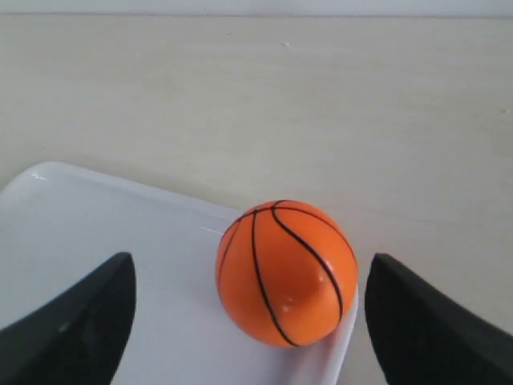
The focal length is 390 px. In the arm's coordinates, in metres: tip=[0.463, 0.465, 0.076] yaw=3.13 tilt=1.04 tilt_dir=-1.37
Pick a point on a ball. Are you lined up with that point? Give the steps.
Ball: pixel (287, 268)
Spot straight below the gripper: (267, 299)
Error right in the image ≈ 0.008 m
Error up in the image ≈ 0.008 m
Image right, in the arm's axes = (cos(yaw), sin(yaw)) = (cos(3.13), sin(3.13)) = (-1.000, 0.012)
Image up, in the arm's axes = (-sin(yaw), cos(yaw)) = (-0.012, -1.000)
Move = error right · image right + error up · image up = 0.008 · (-1.000, 0.012) + 0.008 · (-0.012, -1.000) = (-0.008, -0.008) m
Goal = tip + move = (0.463, 0.465) + (-0.008, -0.008) = (0.455, 0.457) m
Length of the move = √((-0.008)² + (-0.008)²) = 0.011 m
Lined up (within 0.02 m)? 0.011 < 0.02, so yes
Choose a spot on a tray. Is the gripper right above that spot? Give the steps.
Tray: pixel (68, 216)
Spot straight below the gripper: (267, 299)
Error right in the image ≈ -0.157 m
Error up in the image ≈ 0.094 m
Image right, in the arm's axes = (cos(yaw), sin(yaw)) = (cos(3.13), sin(3.13)) = (-1.000, 0.012)
Image up, in the arm's axes = (-sin(yaw), cos(yaw)) = (-0.012, -1.000)
Move = error right · image right + error up · image up = -0.157 · (-1.000, 0.012) + 0.094 · (-0.012, -1.000) = (0.156, -0.096) m
Goal = tip + move = (0.463, 0.465) + (0.156, -0.096) = (0.619, 0.369) m
Length of the move = √(0.156² + (-0.096)²) = 0.183 m
Lined up (within 0.02 m)? 0.183 ≥ 0.02, so no
